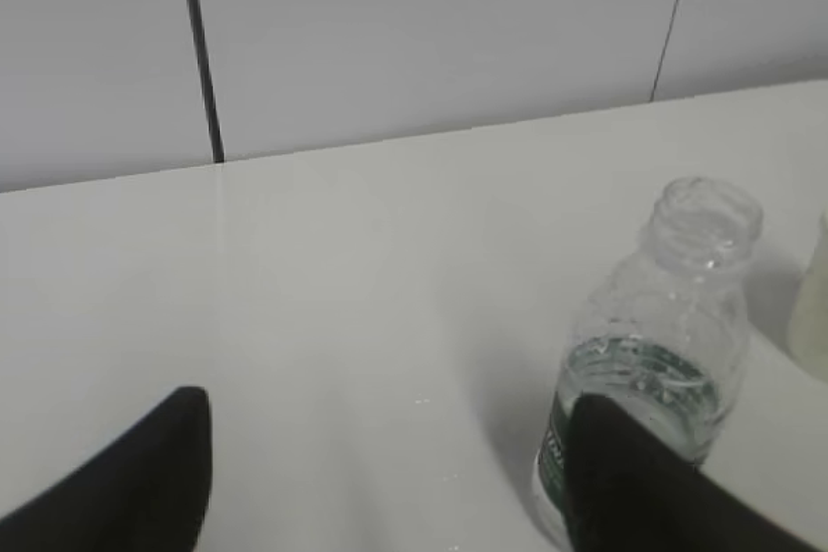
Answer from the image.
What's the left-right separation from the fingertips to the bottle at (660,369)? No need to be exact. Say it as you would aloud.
right nine centimetres
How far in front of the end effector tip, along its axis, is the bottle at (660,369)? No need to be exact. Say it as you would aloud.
nine centimetres
